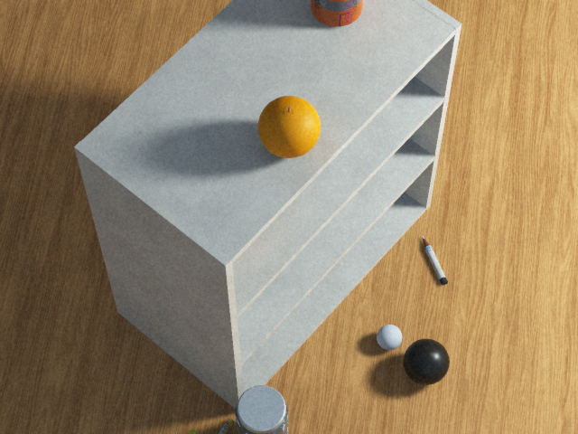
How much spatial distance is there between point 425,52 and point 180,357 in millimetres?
643

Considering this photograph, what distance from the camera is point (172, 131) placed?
1.86 metres

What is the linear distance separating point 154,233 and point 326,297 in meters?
0.50

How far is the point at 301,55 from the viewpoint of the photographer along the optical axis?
1913 millimetres

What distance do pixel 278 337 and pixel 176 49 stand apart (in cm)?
58.3

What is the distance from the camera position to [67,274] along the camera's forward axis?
91.90 inches

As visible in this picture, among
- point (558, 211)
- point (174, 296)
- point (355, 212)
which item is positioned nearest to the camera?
point (174, 296)

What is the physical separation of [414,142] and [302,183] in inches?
18.10

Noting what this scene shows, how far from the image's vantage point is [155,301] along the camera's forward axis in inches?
82.76

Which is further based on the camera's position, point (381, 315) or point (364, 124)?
point (381, 315)

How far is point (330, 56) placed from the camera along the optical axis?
6.273ft

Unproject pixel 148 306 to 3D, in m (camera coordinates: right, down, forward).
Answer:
(-0.209, 0.134, 2.151)

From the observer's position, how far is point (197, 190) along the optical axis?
1.82 metres

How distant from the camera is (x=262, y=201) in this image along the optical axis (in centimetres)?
181.0

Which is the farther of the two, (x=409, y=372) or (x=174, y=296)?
(x=409, y=372)

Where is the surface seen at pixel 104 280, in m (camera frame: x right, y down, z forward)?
(-0.298, 0.103, 2.329)

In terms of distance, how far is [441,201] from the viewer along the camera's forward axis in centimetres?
239.4
